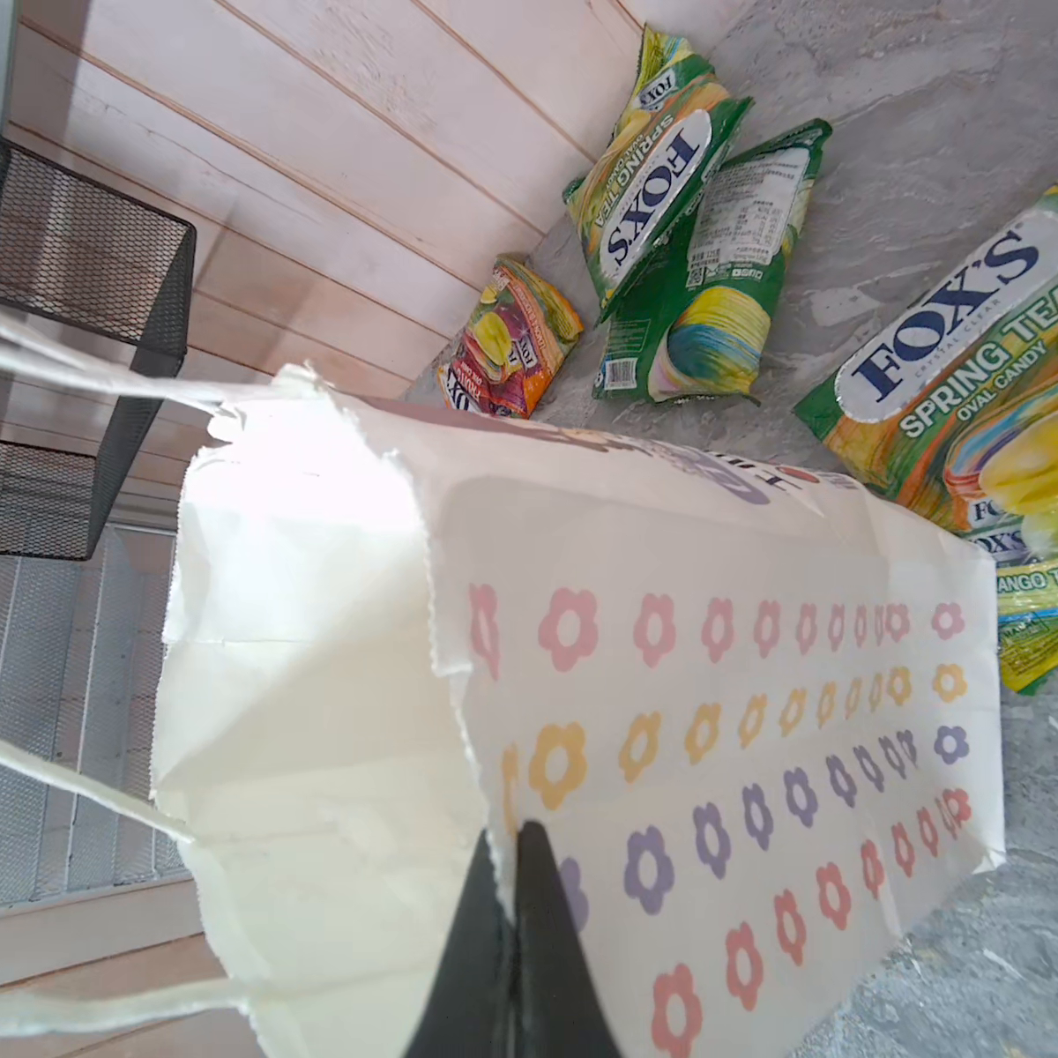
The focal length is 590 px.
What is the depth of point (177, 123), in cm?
40.0
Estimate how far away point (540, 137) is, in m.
0.444
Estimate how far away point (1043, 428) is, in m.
0.223
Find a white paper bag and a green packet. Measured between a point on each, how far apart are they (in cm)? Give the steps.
White paper bag: pixel (665, 648), depth ≈ 11.3 cm
Green packet: pixel (694, 314), depth ≈ 34.7 cm
Offset across the image ≈ 15.8 cm
Depth offset = 34.7 − 11.3 = 23.4 cm
Total distance = √(offset across the image² + depth offset²) = √(15.8² + 23.4²) = 28.2 cm
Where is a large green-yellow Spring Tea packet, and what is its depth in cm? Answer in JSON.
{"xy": [629, 200], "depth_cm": 37.2}
